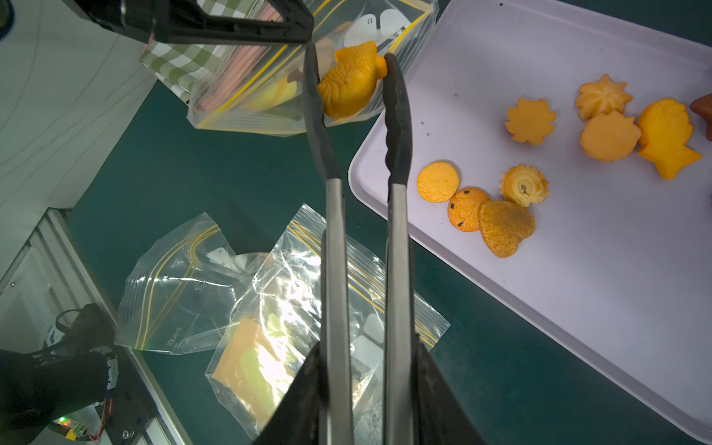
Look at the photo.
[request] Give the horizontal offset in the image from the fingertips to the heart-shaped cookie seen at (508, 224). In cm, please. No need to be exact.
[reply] 13 centimetres to the right, approximately.
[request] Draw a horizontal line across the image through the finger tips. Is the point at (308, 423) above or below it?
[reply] The point at (308, 423) appears below the finger tips in the image.
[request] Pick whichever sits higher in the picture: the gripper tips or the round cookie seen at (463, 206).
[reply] The round cookie seen at (463, 206) is higher in the picture.
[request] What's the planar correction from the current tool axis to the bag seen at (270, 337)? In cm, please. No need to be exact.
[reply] Go 10 centimetres to the left and 14 centimetres down.
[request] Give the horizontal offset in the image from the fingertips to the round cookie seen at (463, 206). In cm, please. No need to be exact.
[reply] 10 centimetres to the right, approximately.
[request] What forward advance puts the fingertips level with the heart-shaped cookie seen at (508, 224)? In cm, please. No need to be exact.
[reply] Something like 15 centimetres.
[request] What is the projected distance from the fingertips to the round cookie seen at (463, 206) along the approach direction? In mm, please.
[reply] Still 173 millimetres.
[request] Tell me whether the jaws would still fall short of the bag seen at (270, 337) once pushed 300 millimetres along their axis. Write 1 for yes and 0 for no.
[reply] 0
